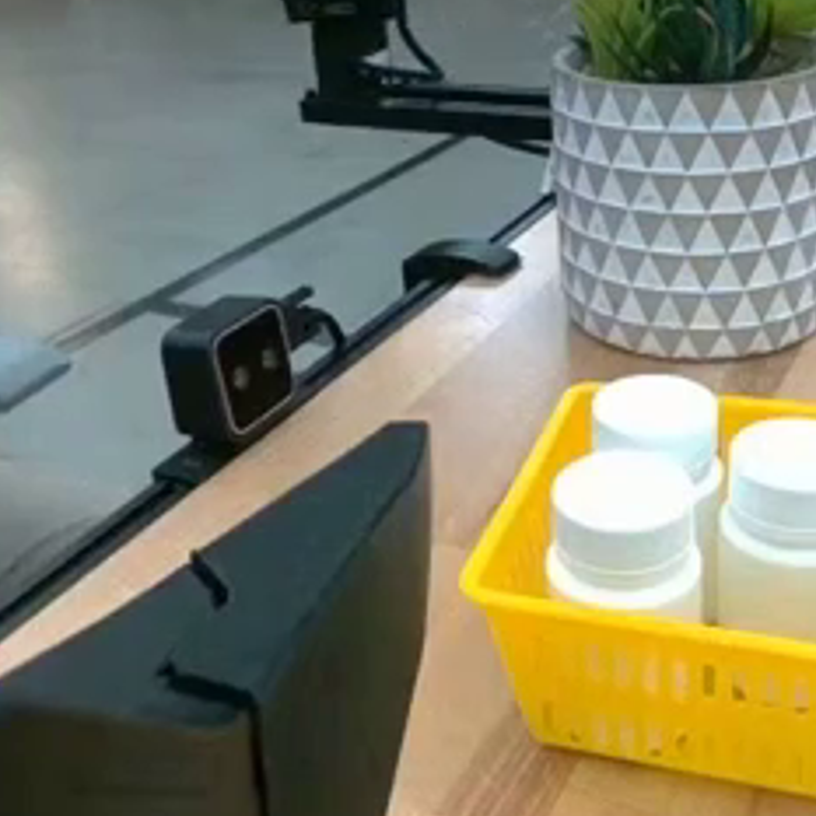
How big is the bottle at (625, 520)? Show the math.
Real size ≈ 4.0 cm
Edges: (625, 453), (625, 611)
Size in the image = 611 - 453 = 158 px
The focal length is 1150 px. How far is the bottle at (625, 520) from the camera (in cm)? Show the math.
Depth = focal length × real size / size in the image = 1150 × 4.0 / 158 = 29.1 cm
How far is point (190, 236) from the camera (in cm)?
270.1
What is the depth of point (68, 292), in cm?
244.4
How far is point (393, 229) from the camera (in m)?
2.784
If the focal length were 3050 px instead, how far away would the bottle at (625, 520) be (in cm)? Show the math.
Depth = focal length × real size / size in the image = 3050 × 4.0 / 158 = 77.2 cm
